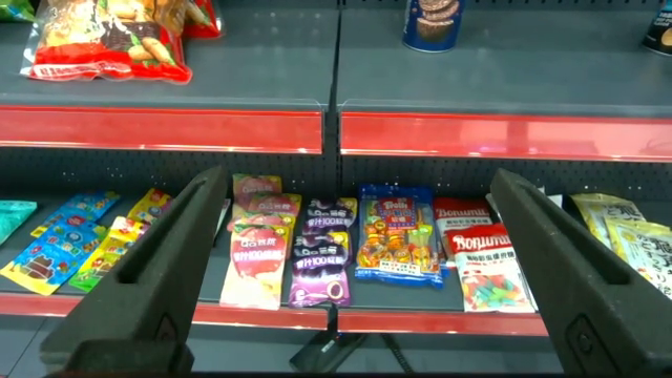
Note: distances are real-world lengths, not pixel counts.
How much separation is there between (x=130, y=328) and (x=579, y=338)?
0.341 feet

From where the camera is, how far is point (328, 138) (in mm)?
330

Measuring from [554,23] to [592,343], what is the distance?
0.534 m

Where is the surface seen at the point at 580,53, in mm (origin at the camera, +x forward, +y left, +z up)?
(401, -291, 171)

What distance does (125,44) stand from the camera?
13.92 inches

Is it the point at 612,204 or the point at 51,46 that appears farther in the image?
the point at 612,204

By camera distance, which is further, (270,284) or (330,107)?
(270,284)

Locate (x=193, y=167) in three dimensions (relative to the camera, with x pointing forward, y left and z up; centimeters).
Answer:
(79.0, 32.3, 6.8)

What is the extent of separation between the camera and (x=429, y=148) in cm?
32.2

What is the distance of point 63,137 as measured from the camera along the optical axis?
0.351m

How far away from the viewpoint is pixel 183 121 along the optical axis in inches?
12.98

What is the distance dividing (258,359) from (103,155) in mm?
629

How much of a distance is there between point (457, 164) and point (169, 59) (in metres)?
0.568

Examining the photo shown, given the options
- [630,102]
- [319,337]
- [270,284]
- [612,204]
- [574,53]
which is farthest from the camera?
[319,337]

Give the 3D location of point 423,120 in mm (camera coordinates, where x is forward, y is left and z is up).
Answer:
(312, -81, 70)

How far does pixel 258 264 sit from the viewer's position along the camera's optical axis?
2.072ft

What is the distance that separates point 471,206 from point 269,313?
463mm

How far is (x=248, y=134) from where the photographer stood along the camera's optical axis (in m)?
0.326

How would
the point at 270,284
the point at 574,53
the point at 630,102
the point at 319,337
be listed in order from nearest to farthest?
the point at 630,102 → the point at 574,53 → the point at 270,284 → the point at 319,337

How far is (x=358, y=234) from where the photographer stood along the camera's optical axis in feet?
2.192

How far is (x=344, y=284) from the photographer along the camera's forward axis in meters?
0.609

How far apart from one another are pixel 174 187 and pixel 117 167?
13.8cm

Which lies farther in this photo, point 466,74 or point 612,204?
point 612,204
